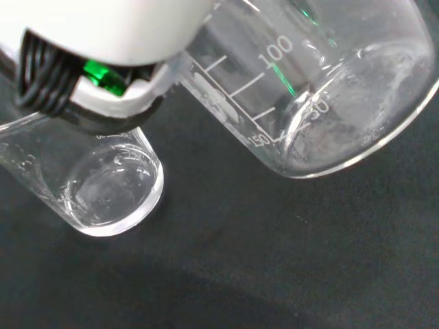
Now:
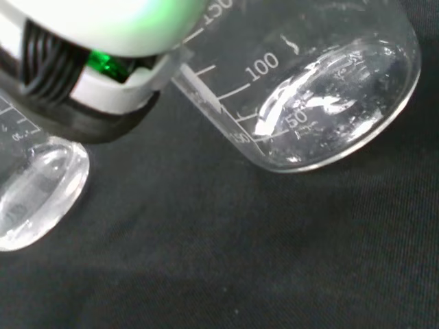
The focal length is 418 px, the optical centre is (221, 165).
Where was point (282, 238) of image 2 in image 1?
[332, 286]
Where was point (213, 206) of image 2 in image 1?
[280, 247]
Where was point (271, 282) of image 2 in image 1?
[325, 314]
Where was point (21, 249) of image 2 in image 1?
[108, 237]
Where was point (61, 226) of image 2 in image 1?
[145, 227]
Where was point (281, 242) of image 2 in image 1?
[332, 289]
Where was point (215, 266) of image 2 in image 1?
[284, 294]
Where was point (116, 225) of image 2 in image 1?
[198, 240]
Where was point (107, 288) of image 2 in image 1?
[198, 290]
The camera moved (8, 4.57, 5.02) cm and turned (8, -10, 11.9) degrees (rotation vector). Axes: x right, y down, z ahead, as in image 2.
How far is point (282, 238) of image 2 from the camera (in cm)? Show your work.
Same point in image 1: (332, 286)
Lens distortion: small
Without the rotation = (332, 286) rotated by (-8, 10, -11.9) degrees = (455, 326)
Shift in x = 455 - 282 = 173 px
Pixels from centre = 455 - 221 = 234 px
Depth = (focal length * move right - pixels from centre * move ahead) / shift = (418 * 8 - 234 * 5.02) / 173 = (3344 - 1174.68) / 173 = 2169.32 / 173 = 12.5 cm
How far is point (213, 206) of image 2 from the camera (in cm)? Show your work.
Same point in image 1: (280, 247)
Lens distortion: small
Without the rotation = (280, 247) rotated by (-8, 10, -11.9) degrees = (384, 291)
Shift in x = 384 - 213 = 171 px
Pixels from centre = 384 - 221 = 163 px
Depth = (focal length * move right - pixels from centre * move ahead) / shift = (418 * 8 - 163 * 5.02) / 171 = (3344 - 818.26) / 171 = 2525.74 / 171 = 14.8 cm
